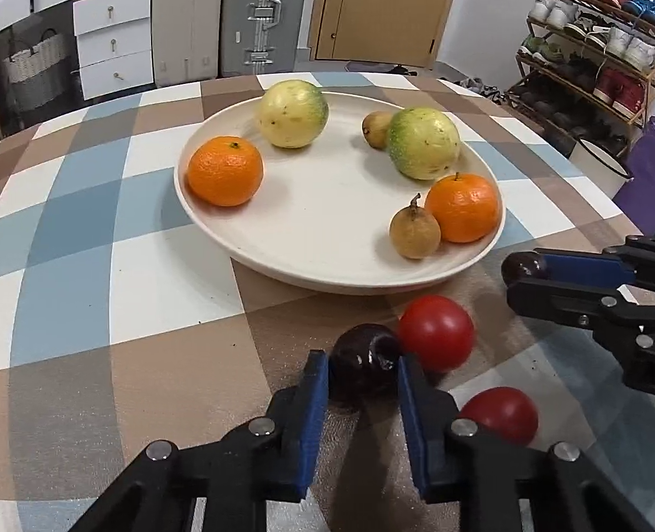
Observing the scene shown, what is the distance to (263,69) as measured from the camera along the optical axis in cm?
131.2

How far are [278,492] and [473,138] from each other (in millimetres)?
335

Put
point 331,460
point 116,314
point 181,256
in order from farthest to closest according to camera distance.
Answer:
point 181,256
point 116,314
point 331,460

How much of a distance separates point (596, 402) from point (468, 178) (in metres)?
0.143

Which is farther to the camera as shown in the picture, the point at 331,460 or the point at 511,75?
the point at 511,75

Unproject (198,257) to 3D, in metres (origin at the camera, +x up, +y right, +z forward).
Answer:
(0.004, -0.065, 0.164)

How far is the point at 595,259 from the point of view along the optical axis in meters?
0.132

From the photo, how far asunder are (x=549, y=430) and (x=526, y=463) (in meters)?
0.085

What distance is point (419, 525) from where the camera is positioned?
0.094 meters

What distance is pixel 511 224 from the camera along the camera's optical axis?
21.5 centimetres

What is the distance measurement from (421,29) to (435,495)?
243.4cm

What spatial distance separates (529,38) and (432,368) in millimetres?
1714

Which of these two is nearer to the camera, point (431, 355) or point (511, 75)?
point (431, 355)

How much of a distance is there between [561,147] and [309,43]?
58.55 inches

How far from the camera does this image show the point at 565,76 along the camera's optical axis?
3.349ft

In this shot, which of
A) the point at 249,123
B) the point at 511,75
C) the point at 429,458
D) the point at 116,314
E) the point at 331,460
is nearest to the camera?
the point at 429,458

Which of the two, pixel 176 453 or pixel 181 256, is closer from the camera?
pixel 176 453

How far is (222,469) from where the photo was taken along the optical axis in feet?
0.206

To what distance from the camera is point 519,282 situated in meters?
0.136

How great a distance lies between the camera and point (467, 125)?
0.323m

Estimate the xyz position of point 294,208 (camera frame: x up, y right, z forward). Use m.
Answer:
(0.032, -0.019, 0.191)

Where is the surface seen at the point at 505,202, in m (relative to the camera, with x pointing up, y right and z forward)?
(0.050, 0.135, 0.233)

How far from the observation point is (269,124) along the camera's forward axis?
204 mm
